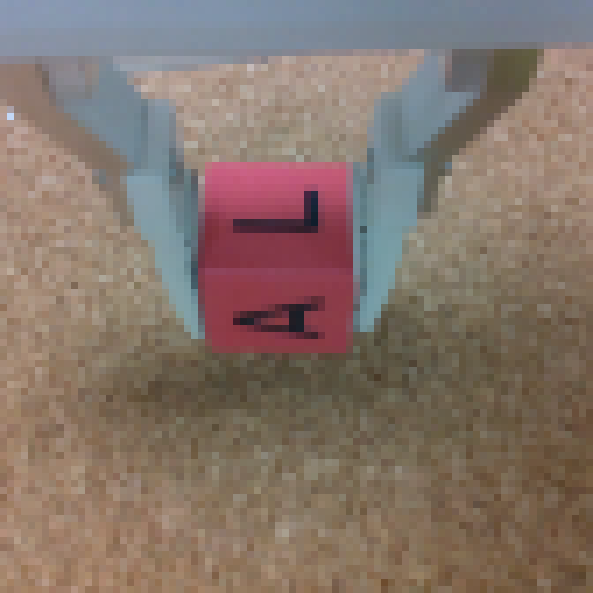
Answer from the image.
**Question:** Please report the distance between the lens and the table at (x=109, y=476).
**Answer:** I'd say 19.6 centimeters.

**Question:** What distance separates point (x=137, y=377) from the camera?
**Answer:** Around 21.5 centimeters.

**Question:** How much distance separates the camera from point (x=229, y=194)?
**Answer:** The depth is 18.2 centimeters.

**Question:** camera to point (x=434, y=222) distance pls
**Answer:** Approximately 24.6 centimeters.

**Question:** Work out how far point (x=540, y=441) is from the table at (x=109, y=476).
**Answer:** approx 11.2 centimeters

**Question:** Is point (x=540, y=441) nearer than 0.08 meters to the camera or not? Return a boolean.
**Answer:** False

